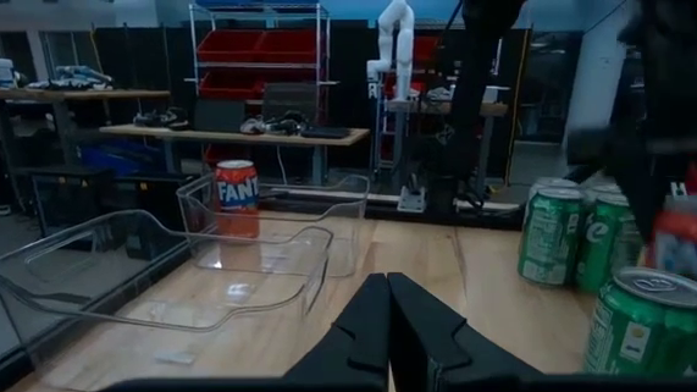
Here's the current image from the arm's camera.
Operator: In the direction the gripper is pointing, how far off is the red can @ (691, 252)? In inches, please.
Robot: 6.5 inches
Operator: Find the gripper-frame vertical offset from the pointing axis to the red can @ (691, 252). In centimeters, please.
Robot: 6.0 centimeters down
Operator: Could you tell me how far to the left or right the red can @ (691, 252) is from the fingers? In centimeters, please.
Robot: 24.1 centimeters right
